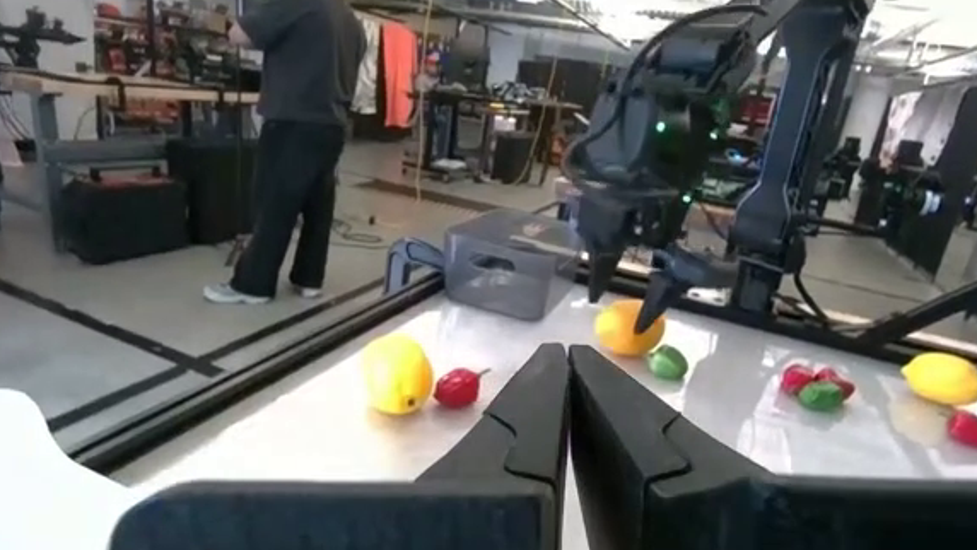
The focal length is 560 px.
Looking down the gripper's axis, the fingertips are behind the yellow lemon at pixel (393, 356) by 26.2 cm.
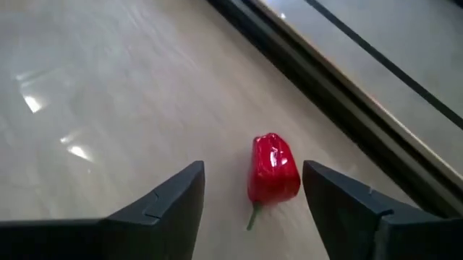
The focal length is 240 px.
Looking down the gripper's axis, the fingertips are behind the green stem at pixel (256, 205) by 0.8 cm.
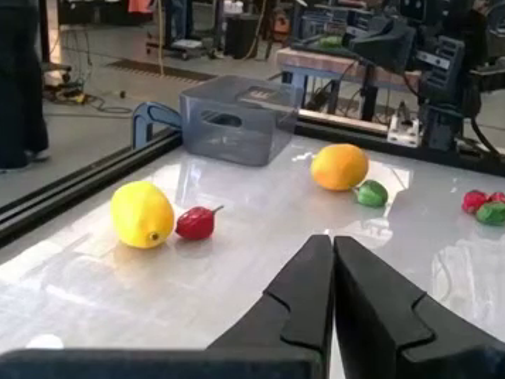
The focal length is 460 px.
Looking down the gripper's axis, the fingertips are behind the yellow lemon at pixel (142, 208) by 25.5 cm.
